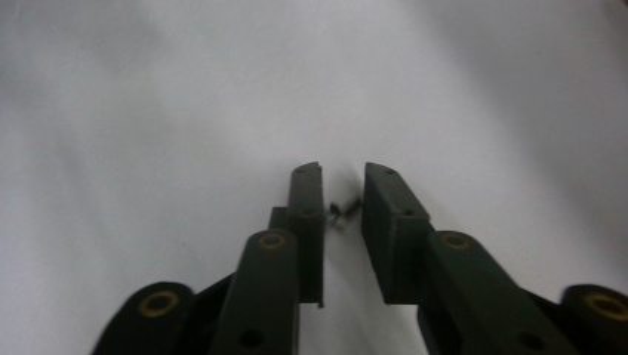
**Question:** For this image, determine the depth of pixel [551, 163]. A rough figure will do.
**Answer:** Somewhere near 115 millimetres.

**Question:** Pixel [286, 33] — depth? A rough figure will do.
**Answer:** The depth is 133 millimetres.

**Question:** How far back from the lens is pixel [82, 182]? A rough figure will do.
**Answer:** Roughly 116 millimetres.

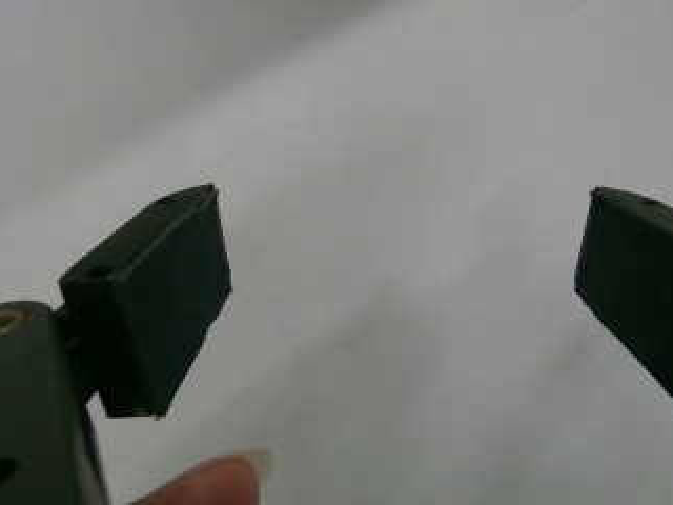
**Question:** For this image, determine the depth of pixel [268, 179]. A rough figure will do.
**Answer:** Somewhere near 165 millimetres.

**Question:** Pixel [228, 249] — depth? A rough figure will do.
**Answer:** The depth is 155 millimetres.

**Question:** How far back from the lens is pixel [592, 123]? A rough figure will do.
**Answer:** Roughly 158 millimetres.

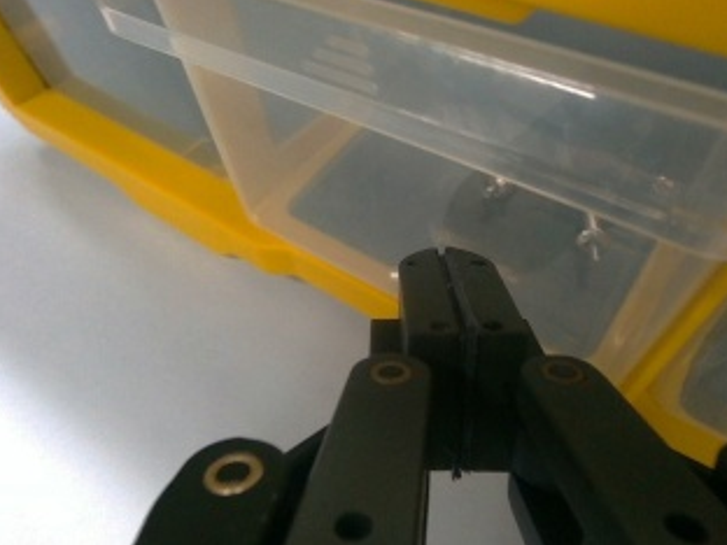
**Question:** For this image, determine the depth of pixel [78, 255]. A rough figure will do.
**Answer:** Somewhere near 193 millimetres.

**Question:** Pixel [94, 203] — depth? A rough figure will do.
**Answer:** The depth is 208 millimetres.

**Question:** How far back from the lens is pixel [159, 411]? A rough figure will do.
**Answer:** Roughly 152 millimetres.

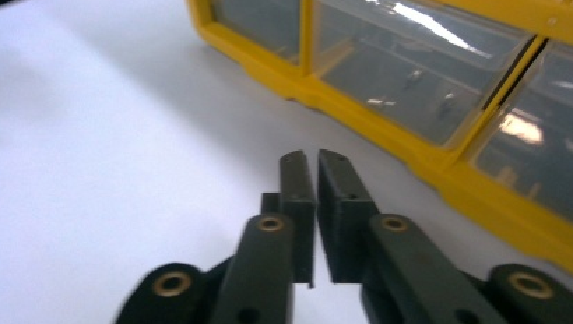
**Question:** For this image, determine the depth of pixel [169, 196]. A rough figure will do.
**Answer:** Somewhere near 204 millimetres.

**Question:** Pixel [344, 259] — depth? A rough figure will do.
**Answer:** The depth is 81 millimetres.

**Question:** How far back from the lens is pixel [394, 120]? A rough figure will do.
**Answer:** Roughly 202 millimetres.

